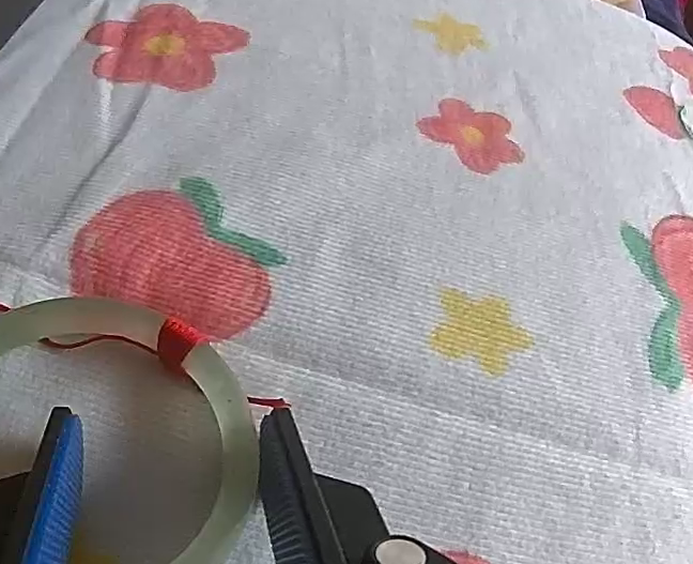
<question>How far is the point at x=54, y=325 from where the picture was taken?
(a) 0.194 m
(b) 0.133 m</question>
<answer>b</answer>
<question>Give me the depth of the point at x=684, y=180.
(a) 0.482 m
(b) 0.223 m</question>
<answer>b</answer>
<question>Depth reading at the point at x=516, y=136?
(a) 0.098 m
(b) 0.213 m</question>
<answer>b</answer>
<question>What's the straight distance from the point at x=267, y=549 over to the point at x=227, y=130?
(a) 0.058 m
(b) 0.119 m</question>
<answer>b</answer>
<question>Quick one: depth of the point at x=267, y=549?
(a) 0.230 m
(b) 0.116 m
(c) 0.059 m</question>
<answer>b</answer>
